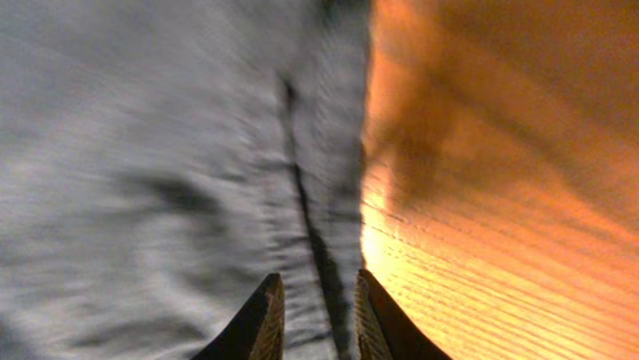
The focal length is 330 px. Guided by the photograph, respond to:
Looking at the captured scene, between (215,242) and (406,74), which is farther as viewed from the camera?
(215,242)

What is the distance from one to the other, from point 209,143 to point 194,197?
24 millimetres

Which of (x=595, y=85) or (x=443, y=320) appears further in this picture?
(x=443, y=320)

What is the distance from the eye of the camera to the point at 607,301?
10.9 centimetres

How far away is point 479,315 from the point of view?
0.400 ft

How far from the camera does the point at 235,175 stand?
0.119 m

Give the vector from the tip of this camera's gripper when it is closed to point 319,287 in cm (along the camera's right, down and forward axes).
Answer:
(0.2, 0.9, 3.6)

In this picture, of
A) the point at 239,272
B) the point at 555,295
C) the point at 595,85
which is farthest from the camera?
the point at 239,272

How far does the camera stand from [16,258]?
0.529 feet

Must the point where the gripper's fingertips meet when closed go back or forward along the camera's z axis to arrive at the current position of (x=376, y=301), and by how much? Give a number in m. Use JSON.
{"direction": "back", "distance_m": 0.019}

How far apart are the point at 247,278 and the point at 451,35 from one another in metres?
0.116

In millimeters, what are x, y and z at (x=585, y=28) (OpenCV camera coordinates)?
(67, -37, 80)

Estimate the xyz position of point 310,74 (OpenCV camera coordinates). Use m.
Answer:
(-0.002, -0.032, 0.098)

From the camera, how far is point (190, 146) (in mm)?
117

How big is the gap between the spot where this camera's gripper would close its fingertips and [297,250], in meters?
0.033

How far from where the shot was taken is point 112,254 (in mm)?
148

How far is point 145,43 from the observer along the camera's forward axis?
0.105 m

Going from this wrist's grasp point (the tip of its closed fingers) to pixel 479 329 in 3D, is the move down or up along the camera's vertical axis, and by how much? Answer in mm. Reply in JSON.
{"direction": "down", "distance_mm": 24}

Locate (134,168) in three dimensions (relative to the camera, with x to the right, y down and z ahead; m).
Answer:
(-0.071, -0.004, 0.126)

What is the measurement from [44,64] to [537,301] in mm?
196

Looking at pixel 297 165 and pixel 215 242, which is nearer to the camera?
pixel 297 165

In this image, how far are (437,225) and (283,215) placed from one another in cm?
5.5

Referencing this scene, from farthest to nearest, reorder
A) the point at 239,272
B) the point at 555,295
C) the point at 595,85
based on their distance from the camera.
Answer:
1. the point at 239,272
2. the point at 555,295
3. the point at 595,85

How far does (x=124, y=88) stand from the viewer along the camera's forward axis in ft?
0.371

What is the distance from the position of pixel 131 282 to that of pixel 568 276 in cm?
18.0

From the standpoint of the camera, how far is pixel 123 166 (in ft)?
0.415

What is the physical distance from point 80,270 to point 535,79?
20.1cm
